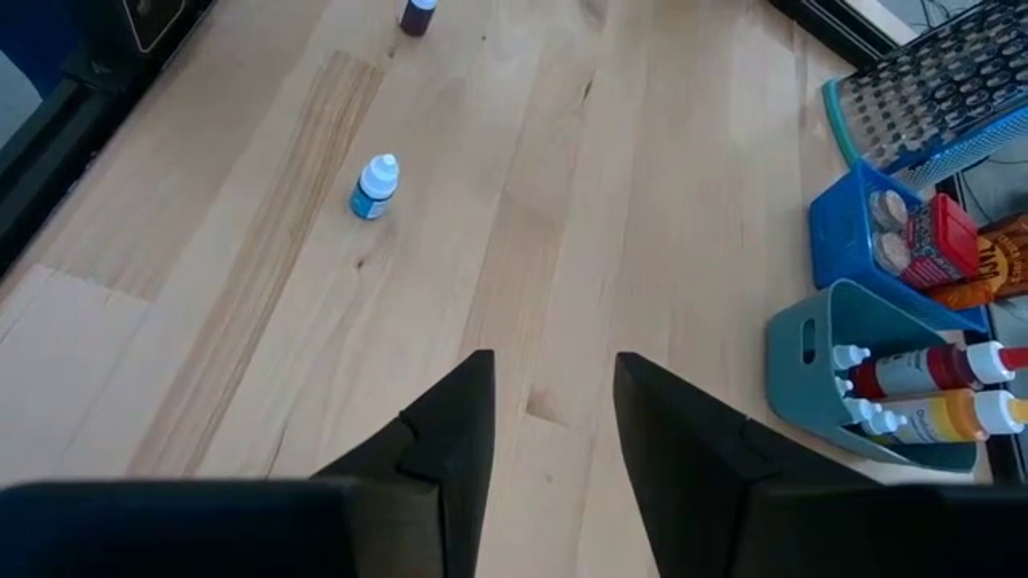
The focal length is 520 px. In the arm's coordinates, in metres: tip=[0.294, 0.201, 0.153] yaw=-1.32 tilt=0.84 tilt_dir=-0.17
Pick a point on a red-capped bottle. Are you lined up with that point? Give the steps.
Red-capped bottle: pixel (940, 368)
Going straight down, the gripper lands at: (388, 445)
Offset right in the image: about 0.376 m
Offset up in the image: about 0.063 m
Image right, in the arm's axes = (cos(yaw), sin(yaw)) = (cos(-1.32), sin(-1.32)) = (0.248, -0.969)
Image up, in the arm's axes = (-sin(yaw), cos(yaw)) = (0.969, 0.248)
Move = offset right * image right + offset up * image up = 0.376 * (0.248, -0.969) + 0.063 * (0.969, 0.248) = (0.154, -0.349) m
Target = tip + move = (0.294, 0.201) + (0.154, -0.349) = (0.448, -0.148) m
Distance to move = sqrt(0.154^2 + (-0.349)^2) = 0.381 m
Lined up (within 0.02 m)? 0.381 >= 0.02, so no
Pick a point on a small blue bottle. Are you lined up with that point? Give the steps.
Small blue bottle: pixel (376, 185)
Going straight down, the gripper lands at: (388, 445)
Offset right in the image: about -0.024 m
Offset up in the image: about 0.120 m
Image right, in the arm's axes = (cos(yaw), sin(yaw)) = (cos(-1.32), sin(-1.32)) = (0.248, -0.969)
Image up, in the arm's axes = (-sin(yaw), cos(yaw)) = (0.969, 0.248)
Move = offset right * image right + offset up * image up = -0.024 * (0.248, -0.969) + 0.120 * (0.969, 0.248) = (0.110, 0.053) m
Target = tip + move = (0.294, 0.201) + (0.110, 0.053) = (0.404, 0.254) m
Distance to move = sqrt(0.110^2 + 0.053^2) = 0.122 m
Lined up (within 0.02 m)? 0.122 >= 0.02, so no
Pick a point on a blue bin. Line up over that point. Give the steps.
Blue bin: pixel (840, 214)
Going straight down, the gripper lands at: (388, 445)
Offset right in the image: about 0.361 m
Offset up in the image: about 0.201 m
Image right, in the arm's axes = (cos(yaw), sin(yaw)) = (cos(-1.32), sin(-1.32)) = (0.248, -0.969)
Image up, in the arm's axes = (-sin(yaw), cos(yaw)) = (0.969, 0.248)
Move = offset right * image right + offset up * image up = 0.361 * (0.248, -0.969) + 0.201 * (0.969, 0.248) = (0.284, -0.300) m
Target = tip + move = (0.294, 0.201) + (0.284, -0.300) = (0.578, -0.099) m
Distance to move = sqrt(0.284^2 + (-0.300)^2) = 0.413 m
Lined up before moving (within 0.02 m)? 0.413 >= 0.02, so no
